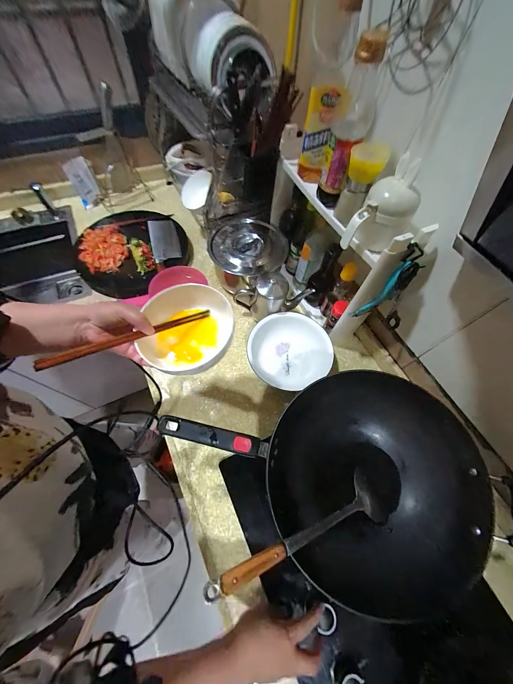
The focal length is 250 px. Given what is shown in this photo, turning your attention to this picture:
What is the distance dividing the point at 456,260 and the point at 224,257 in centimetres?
51.5

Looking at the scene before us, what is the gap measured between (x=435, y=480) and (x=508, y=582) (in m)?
0.28

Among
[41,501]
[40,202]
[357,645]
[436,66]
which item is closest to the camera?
[41,501]

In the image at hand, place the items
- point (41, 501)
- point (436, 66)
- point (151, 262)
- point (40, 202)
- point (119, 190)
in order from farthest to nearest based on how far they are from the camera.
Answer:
point (119, 190)
point (40, 202)
point (151, 262)
point (436, 66)
point (41, 501)

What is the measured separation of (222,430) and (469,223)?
46.3 centimetres

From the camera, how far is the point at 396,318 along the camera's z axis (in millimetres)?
520

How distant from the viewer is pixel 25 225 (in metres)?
0.84

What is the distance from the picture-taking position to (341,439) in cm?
52.0

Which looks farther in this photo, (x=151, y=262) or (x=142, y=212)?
(x=142, y=212)

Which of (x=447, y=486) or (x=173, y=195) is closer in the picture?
(x=447, y=486)

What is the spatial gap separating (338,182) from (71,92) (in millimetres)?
965

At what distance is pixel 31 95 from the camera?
0.81 meters

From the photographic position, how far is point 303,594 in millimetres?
476

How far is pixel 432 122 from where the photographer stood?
394mm

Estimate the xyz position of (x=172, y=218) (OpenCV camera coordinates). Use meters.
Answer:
(-0.289, -0.427, 0.867)

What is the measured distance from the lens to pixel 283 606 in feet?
1.51

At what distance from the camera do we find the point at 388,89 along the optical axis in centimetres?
42.1

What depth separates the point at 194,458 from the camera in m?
0.57

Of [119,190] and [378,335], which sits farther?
[119,190]

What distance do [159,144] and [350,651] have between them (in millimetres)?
1399

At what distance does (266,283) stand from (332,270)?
0.574 feet

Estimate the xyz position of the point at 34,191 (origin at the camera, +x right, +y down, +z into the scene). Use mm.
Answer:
(-696, -473, 787)

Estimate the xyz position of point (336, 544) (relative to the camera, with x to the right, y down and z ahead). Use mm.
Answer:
(154, 389, 482)
